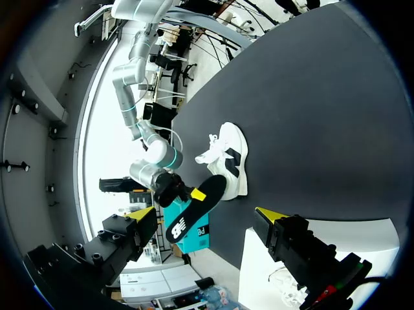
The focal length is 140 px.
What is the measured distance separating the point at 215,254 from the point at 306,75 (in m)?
2.49

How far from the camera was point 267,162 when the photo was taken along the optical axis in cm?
40.0

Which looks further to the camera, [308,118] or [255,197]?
[255,197]

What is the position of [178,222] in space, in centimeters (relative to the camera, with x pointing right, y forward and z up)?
(-7.4, 34.1, -17.8)

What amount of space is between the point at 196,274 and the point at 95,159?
370.3cm

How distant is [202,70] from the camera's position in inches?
96.68

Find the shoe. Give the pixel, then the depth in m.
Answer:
[229,157], 0.459 m

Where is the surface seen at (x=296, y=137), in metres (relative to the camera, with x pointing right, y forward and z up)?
(0.249, 0.314, 0.059)

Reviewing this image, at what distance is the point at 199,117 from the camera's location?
31.70 inches

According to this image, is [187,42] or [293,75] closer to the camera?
[293,75]

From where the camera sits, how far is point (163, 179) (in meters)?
0.44

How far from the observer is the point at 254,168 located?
44.5 centimetres

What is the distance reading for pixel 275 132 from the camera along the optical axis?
1.224ft

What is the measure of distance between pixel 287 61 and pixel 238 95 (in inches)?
10.12

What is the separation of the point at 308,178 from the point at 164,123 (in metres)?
2.59

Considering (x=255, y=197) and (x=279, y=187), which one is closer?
(x=279, y=187)

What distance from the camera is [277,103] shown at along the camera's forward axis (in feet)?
1.18

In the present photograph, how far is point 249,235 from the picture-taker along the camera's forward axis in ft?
0.89
